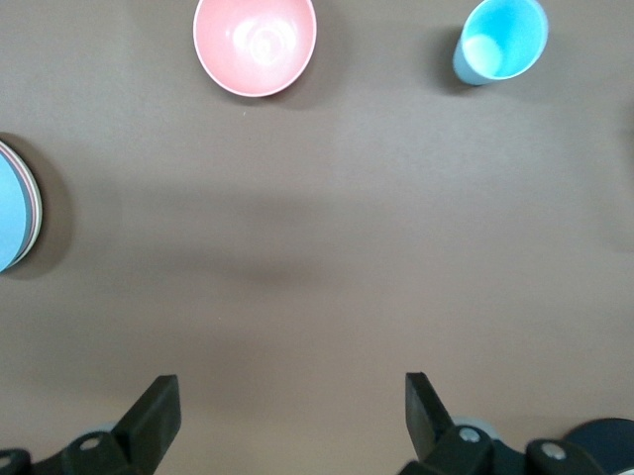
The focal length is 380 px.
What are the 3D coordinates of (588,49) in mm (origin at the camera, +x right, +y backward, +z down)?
(304, -429, -214)

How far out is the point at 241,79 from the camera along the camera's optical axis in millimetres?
449

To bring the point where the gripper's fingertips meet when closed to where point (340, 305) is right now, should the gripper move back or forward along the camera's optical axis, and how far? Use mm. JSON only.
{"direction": "forward", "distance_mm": 348}

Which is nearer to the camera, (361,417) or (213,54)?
(213,54)

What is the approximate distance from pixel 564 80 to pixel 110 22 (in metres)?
0.552

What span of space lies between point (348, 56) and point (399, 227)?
0.216 metres

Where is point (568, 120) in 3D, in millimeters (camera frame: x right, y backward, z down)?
(291, -444, -139)

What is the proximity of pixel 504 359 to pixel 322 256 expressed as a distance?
27.7cm

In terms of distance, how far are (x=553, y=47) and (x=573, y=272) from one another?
268 mm

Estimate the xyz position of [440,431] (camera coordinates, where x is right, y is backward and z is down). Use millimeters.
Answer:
(35, -111, 57)

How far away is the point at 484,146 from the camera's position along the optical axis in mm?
458

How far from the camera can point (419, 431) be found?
0.127 meters

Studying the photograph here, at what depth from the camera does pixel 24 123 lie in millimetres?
510

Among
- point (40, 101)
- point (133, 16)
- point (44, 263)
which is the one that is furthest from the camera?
point (44, 263)

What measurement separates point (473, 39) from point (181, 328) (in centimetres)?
52.3

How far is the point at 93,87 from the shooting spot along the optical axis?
0.492 m

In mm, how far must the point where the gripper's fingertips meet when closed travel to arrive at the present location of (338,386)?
399

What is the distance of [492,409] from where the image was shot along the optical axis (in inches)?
20.35

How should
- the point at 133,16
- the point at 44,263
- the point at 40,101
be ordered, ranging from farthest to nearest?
the point at 44,263 > the point at 40,101 > the point at 133,16

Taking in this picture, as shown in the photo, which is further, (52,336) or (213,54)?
(52,336)

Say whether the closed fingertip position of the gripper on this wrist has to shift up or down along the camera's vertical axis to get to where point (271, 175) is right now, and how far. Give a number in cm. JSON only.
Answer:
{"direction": "up", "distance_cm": 14.1}

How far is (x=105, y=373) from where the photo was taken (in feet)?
1.861

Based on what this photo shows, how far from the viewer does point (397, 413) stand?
532 millimetres

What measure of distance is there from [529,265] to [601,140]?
0.549 feet

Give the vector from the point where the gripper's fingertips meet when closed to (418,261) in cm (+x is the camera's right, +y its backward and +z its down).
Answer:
(13.8, -32.7, -3.1)

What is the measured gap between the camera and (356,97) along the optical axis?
18.26 inches

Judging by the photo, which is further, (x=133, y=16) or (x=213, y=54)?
(x=133, y=16)
